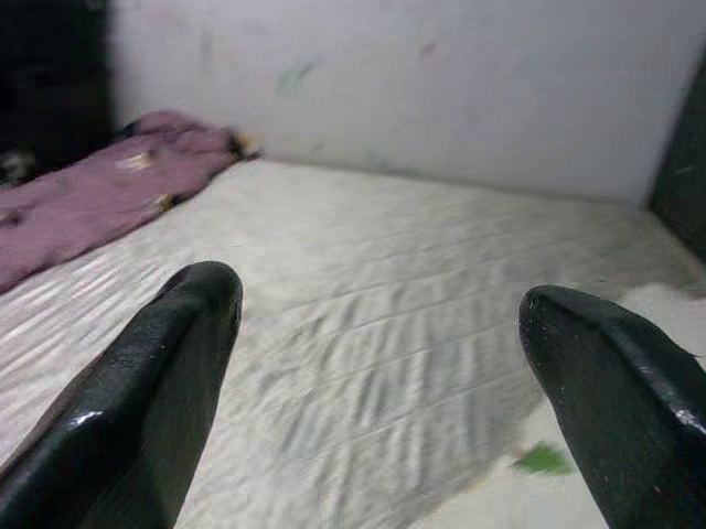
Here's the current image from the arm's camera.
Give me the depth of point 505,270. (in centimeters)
I'd say 95.4 centimeters.
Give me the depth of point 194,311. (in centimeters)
Its depth is about 7.5 centimeters.
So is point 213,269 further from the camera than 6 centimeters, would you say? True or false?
true
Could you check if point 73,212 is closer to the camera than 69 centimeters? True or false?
false
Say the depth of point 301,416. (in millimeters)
About 580 millimeters from the camera.
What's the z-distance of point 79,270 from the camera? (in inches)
Approximately 34.1 inches.
